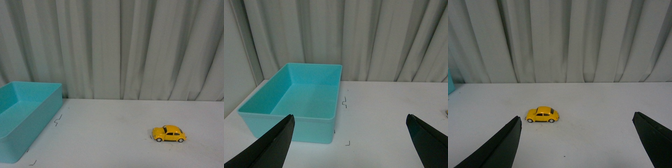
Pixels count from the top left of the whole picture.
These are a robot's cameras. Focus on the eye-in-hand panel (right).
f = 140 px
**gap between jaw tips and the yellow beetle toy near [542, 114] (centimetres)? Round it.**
The gap is 32 cm.

